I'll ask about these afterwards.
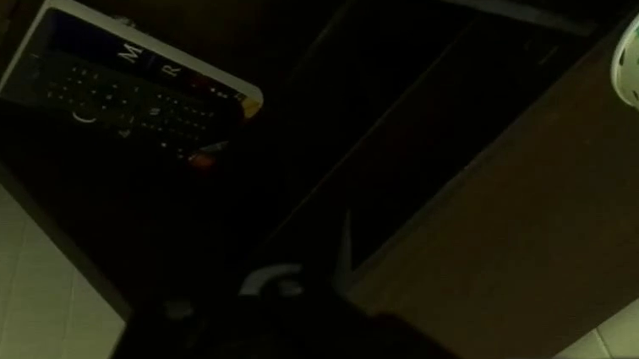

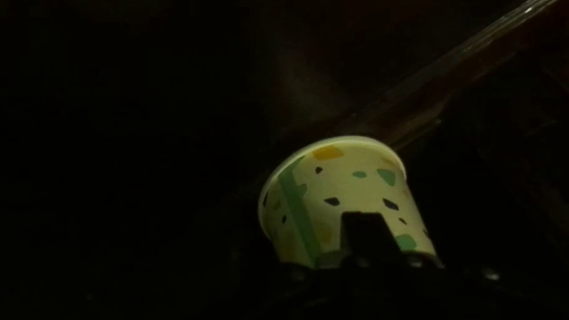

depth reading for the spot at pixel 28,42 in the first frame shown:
0.518 metres.
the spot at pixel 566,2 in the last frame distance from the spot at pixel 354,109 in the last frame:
0.110 metres.
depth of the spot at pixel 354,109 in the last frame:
0.242 metres.
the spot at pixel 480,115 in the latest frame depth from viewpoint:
0.234 metres.
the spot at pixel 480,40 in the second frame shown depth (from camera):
0.229 metres.
